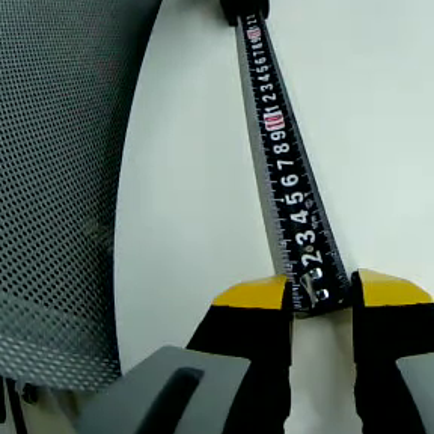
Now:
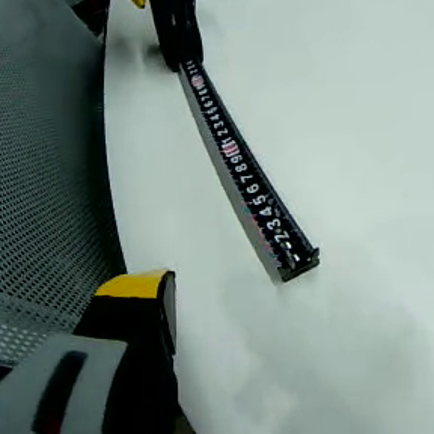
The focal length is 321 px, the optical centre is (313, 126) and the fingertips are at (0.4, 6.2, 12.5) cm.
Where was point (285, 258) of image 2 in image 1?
[306, 293]
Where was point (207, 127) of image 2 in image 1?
[251, 88]
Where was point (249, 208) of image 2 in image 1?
[278, 208]
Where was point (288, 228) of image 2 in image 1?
[324, 248]
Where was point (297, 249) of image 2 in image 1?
[329, 281]
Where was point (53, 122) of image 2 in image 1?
[92, 75]
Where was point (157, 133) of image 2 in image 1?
[194, 92]
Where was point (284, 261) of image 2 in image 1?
[305, 296]
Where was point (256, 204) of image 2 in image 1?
[289, 203]
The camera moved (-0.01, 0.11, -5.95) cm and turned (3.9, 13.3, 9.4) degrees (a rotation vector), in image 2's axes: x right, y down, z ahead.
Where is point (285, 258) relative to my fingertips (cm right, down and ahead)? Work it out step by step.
Match in image 1: (306, 293)
Lens distortion: large, but it mostly cancels out here
Without the rotation = (306, 293) rotated by (-3.9, -13.3, -9.4) degrees = (260, 331)
Parallax in y = 331 − 258 = 73 px
Pixels from centre = 331 − 126 = 205 px
Depth = (focal length × move down − pixels from centre × move ahead) ÷ parallax = (321 × 0.11 − 205 × (-5.95)) ÷ 73 = (35.31 − (-1219.75)) ÷ 73 = 1255.06 ÷ 73 = 17.2 cm
Right of the camera ≈ -1.6 cm
Down from the camera ≈ 7.6 cm
Offset = (right, down, depth) − fingertips = (-1.6, 7.6, 17.2) − (0.4, 6.2, 12.5) = (-2.0, 1.4, 4.7) cm
If I closed now, would that point be between the fingertips? no
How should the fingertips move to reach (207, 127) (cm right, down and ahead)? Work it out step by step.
Match in image 1: (251, 88)
Lens distortion: too large to triangulate
Estimated depth ≈ 24.9 cm
Right of the camera ≈ -8.6 cm
Down from the camera ≈ 0.1 cm
Offset = (right, down, depth) − fingertips = (-8.6, 0.1, 24.9) − (0.4, 6.2, 12.5) = (-9.0, -6.1, 12.4) cm
If I closed now, would that point be between the fingertips? no
